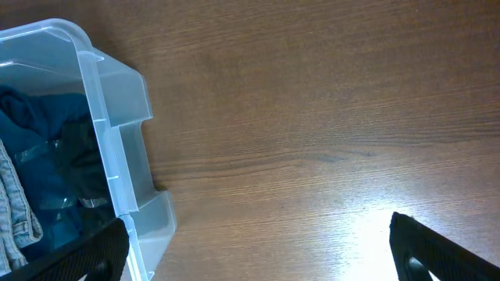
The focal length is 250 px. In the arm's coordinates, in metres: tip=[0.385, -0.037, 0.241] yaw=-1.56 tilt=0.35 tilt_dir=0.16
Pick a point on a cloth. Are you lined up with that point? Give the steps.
Cloth: pixel (16, 217)
Spot straight below the gripper: (258, 149)
Error right in the picture ≈ -0.233 m
Error up in the picture ≈ -0.054 m
Picture right, in the arm's axes = (cos(yaw), sin(yaw)) = (cos(-1.56), sin(-1.56)) = (0.011, -1.000)
Picture up, in the arm's axes = (-sin(yaw), cos(yaw)) = (1.000, 0.011)
Move = error right · picture right + error up · picture up = -0.233 · (0.011, -1.000) + (-0.054) · (1.000, 0.011) = (-0.057, 0.232) m
Target = tip + move = (0.385, -0.037) + (-0.057, 0.232) = (0.328, 0.195) m
Distance to move = √((-0.057)² + 0.232²) = 0.239 m
Lined up (within 0.02 m)? 0.239 ≥ 0.02, so no
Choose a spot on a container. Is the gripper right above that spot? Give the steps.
Container: pixel (52, 65)
Spot straight below the gripper: (258, 149)
Error right in the picture ≈ -0.222 m
Error up in the picture ≈ 0.099 m
Picture right, in the arm's axes = (cos(yaw), sin(yaw)) = (cos(-1.56), sin(-1.56)) = (0.011, -1.000)
Picture up, in the arm's axes = (-sin(yaw), cos(yaw)) = (1.000, 0.011)
Move = error right · picture right + error up · picture up = -0.222 · (0.011, -1.000) + 0.099 · (1.000, 0.011) = (0.097, 0.223) m
Target = tip + move = (0.385, -0.037) + (0.097, 0.223) = (0.482, 0.186) m
Distance to move = √(0.097² + 0.223²) = 0.243 m
Lined up (within 0.02 m)? 0.243 ≥ 0.02, so no
